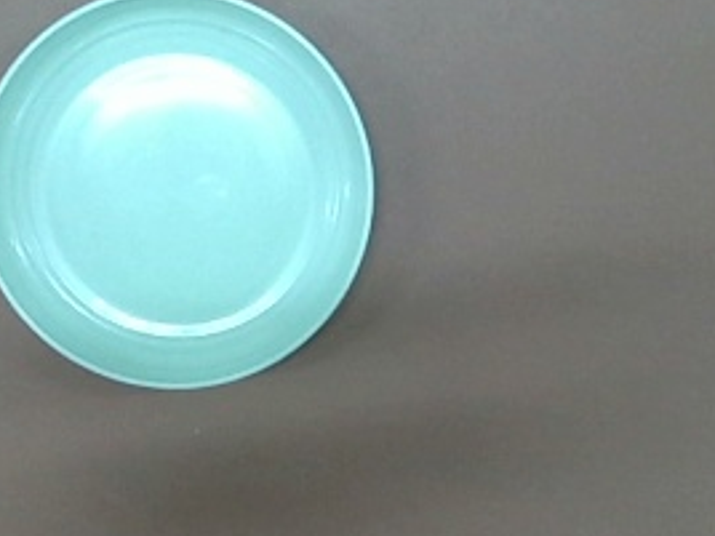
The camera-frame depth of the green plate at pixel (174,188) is 51.9cm.
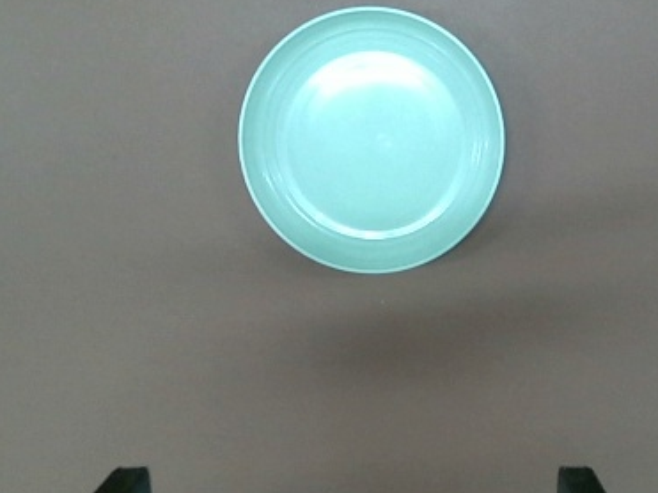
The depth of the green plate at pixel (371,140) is 52.2cm.
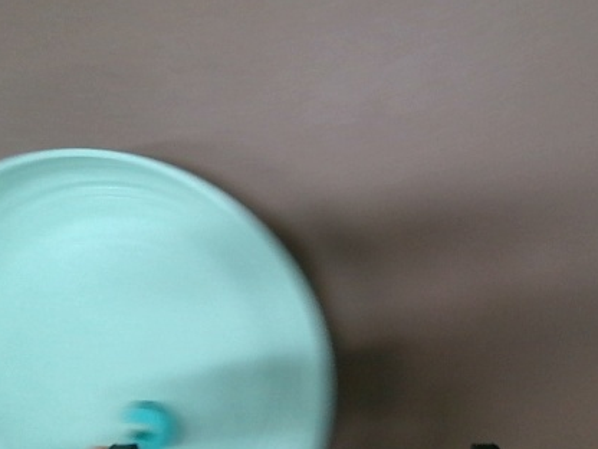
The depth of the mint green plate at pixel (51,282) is 25.5cm.
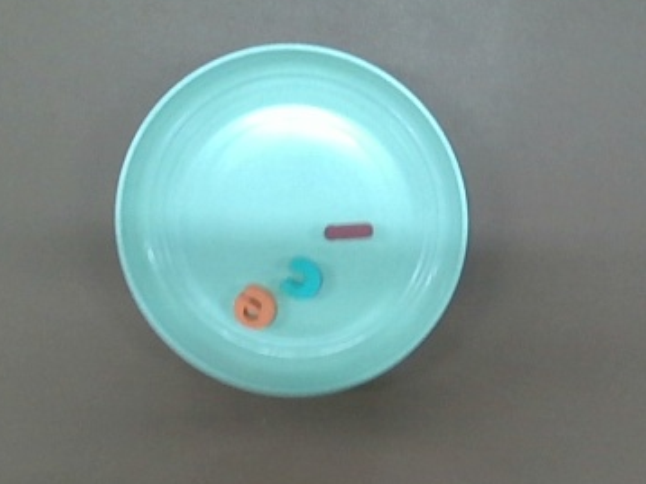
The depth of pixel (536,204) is 41.2cm.
